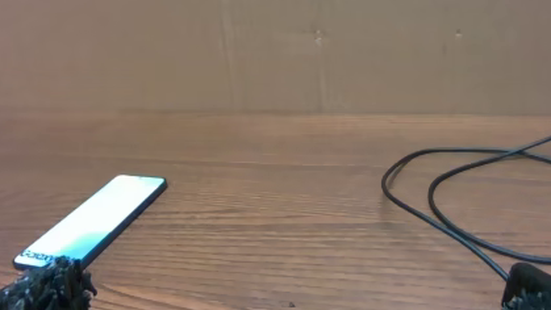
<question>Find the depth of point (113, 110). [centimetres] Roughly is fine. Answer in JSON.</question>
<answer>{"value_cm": 79}</answer>
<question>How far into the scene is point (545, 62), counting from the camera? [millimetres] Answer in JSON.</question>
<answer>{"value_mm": 520}</answer>
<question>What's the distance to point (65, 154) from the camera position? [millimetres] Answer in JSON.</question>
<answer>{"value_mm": 643}</answer>
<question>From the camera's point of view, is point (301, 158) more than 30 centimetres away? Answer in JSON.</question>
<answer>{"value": true}</answer>
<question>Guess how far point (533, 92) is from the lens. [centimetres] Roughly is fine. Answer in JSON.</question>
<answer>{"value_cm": 54}</answer>
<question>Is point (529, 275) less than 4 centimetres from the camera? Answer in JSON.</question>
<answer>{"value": false}</answer>
